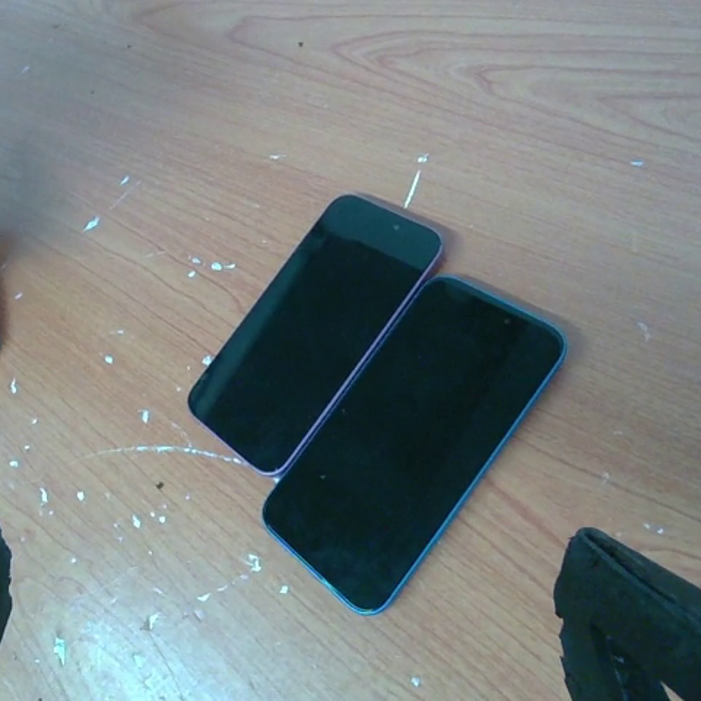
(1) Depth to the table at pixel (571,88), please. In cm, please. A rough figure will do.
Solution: approximately 29 centimetres
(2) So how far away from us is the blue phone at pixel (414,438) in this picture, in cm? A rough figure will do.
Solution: approximately 25 centimetres
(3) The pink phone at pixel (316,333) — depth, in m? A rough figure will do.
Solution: approximately 0.29 metres
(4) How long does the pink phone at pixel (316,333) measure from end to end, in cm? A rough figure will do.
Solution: approximately 15 centimetres
